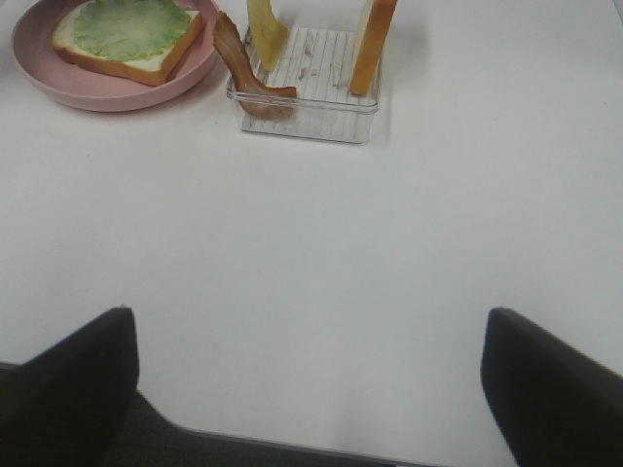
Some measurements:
Approaching the yellow cheese slice at x=269, y=33 to sweep it over to the white bread slice at x=150, y=72: come at it from the left or right, in camera terms?

right

Suppose the robot picks up the white bread slice at x=150, y=72, then the yellow cheese slice at x=269, y=33. Which way does its hand move between the picks, right or left?

right

